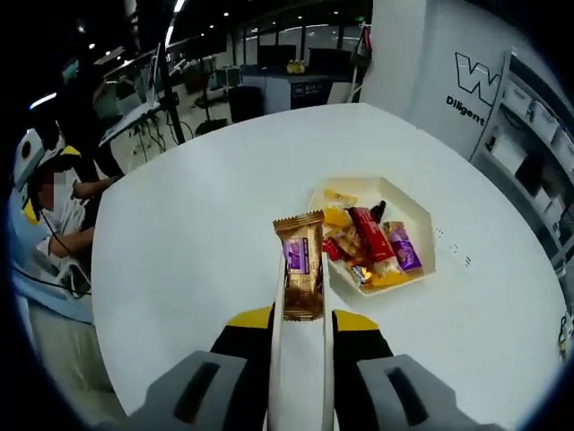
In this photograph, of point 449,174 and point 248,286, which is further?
point 449,174

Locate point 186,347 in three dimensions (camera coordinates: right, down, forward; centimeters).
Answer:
(-13.0, 14.5, 16.1)

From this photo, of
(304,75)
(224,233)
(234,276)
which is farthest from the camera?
(304,75)

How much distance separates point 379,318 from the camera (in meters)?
0.20

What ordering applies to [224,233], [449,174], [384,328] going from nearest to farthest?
[384,328] → [224,233] → [449,174]

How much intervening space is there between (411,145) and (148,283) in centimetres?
76.1

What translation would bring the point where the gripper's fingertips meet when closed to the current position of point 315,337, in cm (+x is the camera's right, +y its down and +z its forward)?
(0.8, 6.9, 5.5)

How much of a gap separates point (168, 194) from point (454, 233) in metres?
0.58

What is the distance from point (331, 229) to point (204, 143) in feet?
1.43

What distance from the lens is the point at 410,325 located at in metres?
0.18

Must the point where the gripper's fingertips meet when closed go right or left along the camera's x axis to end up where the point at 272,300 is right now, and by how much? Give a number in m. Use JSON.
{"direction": "left", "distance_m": 0.041}

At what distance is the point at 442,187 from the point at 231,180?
50.1cm

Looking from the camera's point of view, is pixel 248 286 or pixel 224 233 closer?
pixel 248 286

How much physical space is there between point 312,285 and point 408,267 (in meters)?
0.17

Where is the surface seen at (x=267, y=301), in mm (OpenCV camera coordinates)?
(-35, 90, 209)

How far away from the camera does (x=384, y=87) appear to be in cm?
169.2

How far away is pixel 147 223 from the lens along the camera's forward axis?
0.893 ft

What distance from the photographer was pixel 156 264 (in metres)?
0.23

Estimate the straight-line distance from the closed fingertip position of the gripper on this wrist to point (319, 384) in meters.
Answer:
0.12

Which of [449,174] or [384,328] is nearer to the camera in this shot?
[384,328]

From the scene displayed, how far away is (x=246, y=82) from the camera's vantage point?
2.12m

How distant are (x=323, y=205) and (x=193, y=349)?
262 millimetres

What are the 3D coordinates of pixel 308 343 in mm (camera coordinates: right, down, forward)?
(12, 130, 179)

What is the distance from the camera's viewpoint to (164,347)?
15.4 cm

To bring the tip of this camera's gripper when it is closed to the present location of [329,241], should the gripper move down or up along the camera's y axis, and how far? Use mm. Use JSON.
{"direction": "up", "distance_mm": 34}

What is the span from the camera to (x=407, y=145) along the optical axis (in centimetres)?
50.3

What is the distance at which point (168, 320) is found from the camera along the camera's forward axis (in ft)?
0.58
